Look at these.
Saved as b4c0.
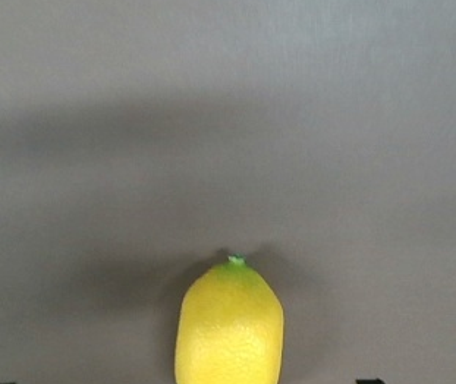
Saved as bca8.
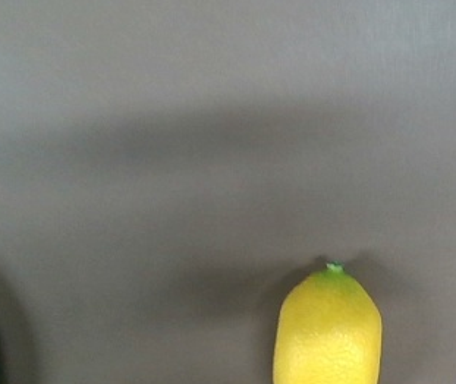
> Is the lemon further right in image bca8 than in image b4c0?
yes
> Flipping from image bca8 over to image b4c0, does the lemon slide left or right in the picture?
left
